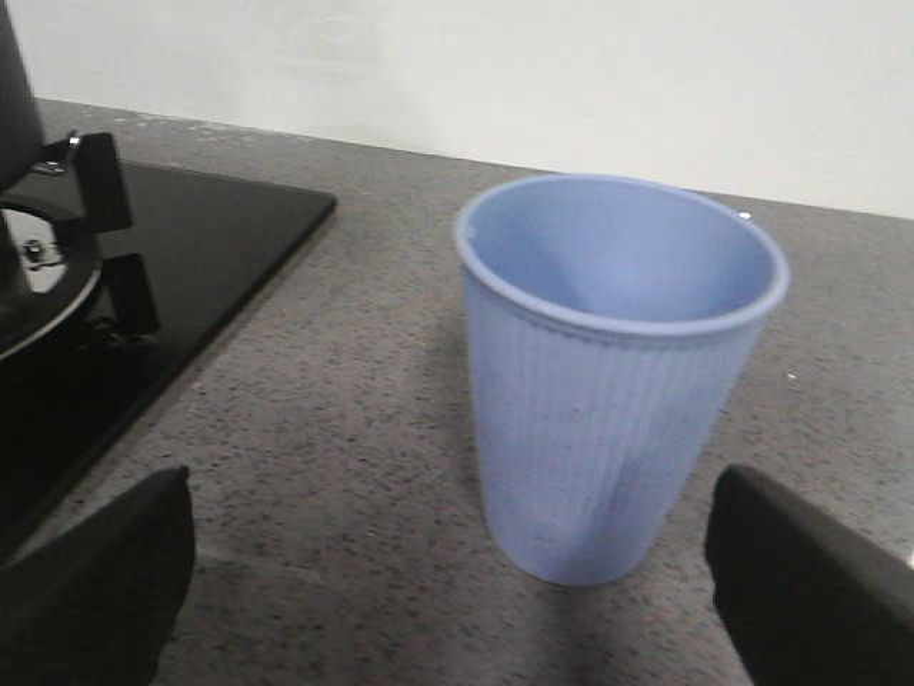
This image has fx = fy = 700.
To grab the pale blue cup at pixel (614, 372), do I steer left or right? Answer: Right.
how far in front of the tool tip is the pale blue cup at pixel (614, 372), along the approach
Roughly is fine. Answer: Around 40 mm.
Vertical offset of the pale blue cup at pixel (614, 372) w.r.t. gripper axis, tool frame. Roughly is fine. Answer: 8 mm up.
